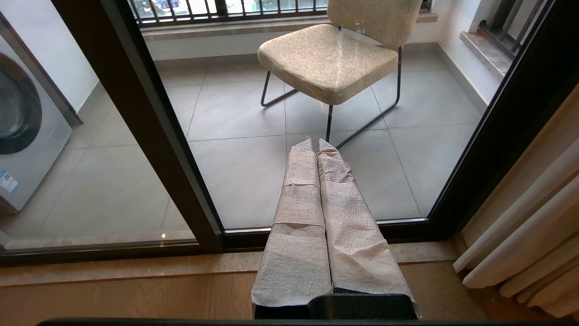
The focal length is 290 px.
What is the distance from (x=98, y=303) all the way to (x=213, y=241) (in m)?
0.496

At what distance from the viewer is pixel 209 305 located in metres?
1.121

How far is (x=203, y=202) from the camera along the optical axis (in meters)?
1.022

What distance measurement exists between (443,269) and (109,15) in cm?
131.9

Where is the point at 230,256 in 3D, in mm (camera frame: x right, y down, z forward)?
(-258, 340, 1242)

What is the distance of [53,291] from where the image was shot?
117.8 cm

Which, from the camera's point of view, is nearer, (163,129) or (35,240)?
(163,129)

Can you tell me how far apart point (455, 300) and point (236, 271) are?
0.836m

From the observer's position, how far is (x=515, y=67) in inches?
25.21

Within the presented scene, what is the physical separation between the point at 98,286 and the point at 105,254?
0.413ft

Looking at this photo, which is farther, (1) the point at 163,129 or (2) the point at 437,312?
(2) the point at 437,312

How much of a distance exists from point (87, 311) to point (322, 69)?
1.365 meters

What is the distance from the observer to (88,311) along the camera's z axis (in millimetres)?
1121

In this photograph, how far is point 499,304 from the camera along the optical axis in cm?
107.4

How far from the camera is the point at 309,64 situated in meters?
1.358

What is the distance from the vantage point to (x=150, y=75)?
2.217ft

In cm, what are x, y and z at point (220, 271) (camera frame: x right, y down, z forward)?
(-29.1, 39.0, 120.3)

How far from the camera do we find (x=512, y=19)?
1412 mm

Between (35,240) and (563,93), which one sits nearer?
(563,93)

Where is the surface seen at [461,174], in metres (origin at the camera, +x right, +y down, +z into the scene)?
(0.532, -0.005, 0.934)

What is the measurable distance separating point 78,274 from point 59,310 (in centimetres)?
13.9
